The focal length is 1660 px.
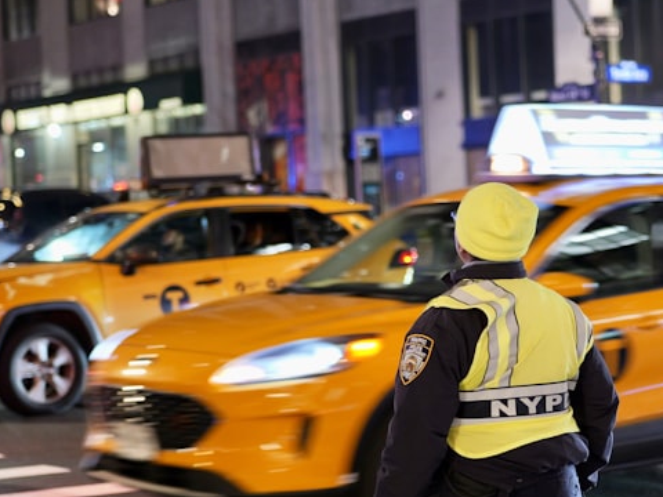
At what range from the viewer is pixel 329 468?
7.90 m

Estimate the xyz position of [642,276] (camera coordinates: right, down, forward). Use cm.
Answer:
(171, 16, 904)

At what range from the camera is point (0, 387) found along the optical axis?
13.8 meters

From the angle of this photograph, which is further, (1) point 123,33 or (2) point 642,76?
(1) point 123,33

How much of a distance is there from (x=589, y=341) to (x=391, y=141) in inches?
1466

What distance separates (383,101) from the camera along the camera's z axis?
42112 mm

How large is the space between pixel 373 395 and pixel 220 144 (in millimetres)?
18594

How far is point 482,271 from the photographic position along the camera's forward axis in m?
4.52

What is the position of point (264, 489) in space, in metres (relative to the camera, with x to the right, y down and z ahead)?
(-0.32, 1.14, 7.93)

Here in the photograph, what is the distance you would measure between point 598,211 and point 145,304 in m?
6.04

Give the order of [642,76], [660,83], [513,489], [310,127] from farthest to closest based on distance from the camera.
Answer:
[310,127] → [660,83] → [642,76] → [513,489]

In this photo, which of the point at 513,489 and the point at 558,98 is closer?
the point at 513,489

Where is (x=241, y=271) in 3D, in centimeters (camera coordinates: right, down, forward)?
(-78, 20, 1458)

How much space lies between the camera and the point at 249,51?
47082mm

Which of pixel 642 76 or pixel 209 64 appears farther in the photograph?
pixel 209 64

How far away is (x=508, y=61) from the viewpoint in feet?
124

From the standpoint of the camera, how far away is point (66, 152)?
190 feet

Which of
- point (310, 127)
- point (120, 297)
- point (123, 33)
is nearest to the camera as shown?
point (120, 297)

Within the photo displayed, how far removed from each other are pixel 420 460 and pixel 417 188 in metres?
36.7

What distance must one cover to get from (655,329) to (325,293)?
1.80 metres

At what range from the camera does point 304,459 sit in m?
7.89

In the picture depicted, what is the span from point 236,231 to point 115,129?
4025 centimetres

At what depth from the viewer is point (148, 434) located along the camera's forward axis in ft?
27.3
